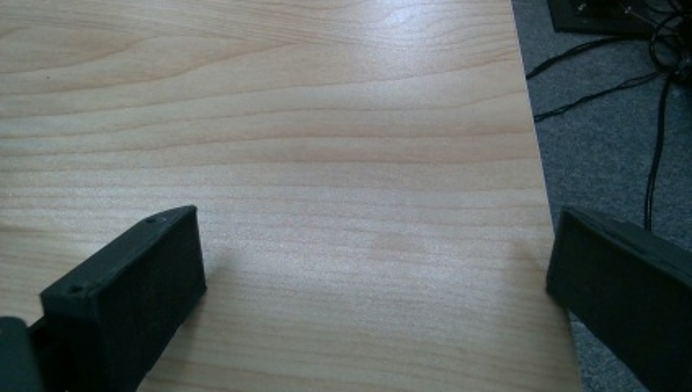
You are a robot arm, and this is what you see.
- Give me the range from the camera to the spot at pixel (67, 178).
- about 11 cm
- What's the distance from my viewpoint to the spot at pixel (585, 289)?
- about 7 cm
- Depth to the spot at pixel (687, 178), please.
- about 84 cm
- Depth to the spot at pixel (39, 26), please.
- about 14 cm
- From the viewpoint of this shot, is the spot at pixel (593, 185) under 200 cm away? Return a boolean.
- true
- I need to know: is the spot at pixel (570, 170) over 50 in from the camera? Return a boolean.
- false
